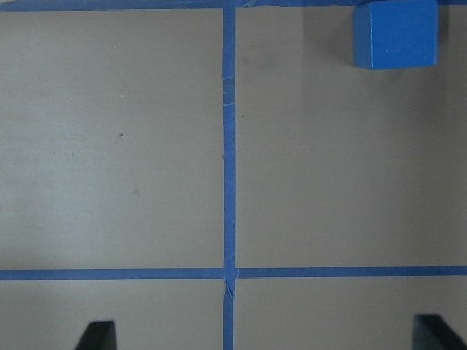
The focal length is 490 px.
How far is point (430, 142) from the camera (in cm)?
42.5
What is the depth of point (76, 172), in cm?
43.0
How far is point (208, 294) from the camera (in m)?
0.452
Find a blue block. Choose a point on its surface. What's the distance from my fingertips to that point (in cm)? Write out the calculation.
Where the fingertips would meet: at (262, 331), depth: about 16.0 cm
Blue block: at (394, 31), depth: about 35.8 cm
Ahead = object depth - fingertip depth = 35.8 - 16.0 = 19.8 cm
Right of the fingertips: about 11.1 cm
Down from the fingertips: about -14.7 cm
Distance = sqrt(ahead^2 + right^2 + down^2) = sqrt(19.8^2 + 11.1^2 + (-14.7)^2) = 27.0 cm
